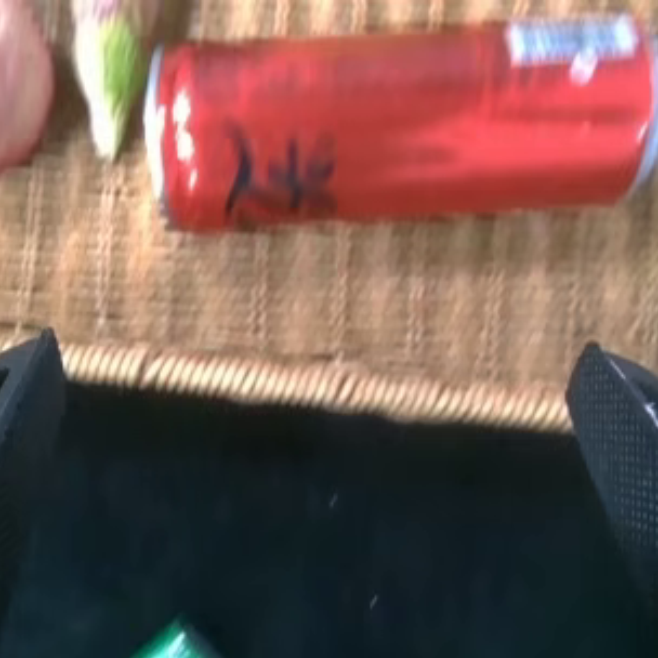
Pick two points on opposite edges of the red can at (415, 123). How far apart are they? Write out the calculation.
Physical size ≈ 14.7 cm
Endpoints: (153, 141), (656, 107)
Size in pixels = √((656 - 153)² + (141 - 107)²) = 504 px
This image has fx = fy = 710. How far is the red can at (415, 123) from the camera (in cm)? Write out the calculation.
Distance = focal length · physical size / size in pixels = 710 · 14.7 / 504 = 20.7 cm
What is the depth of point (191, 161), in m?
0.212
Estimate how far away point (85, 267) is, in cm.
26.2
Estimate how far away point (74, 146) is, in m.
0.263
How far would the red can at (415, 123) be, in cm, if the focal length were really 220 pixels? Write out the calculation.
Distance = focal length · physical size / size in pixels = 220 · 14.7 / 504 = 6.4 cm
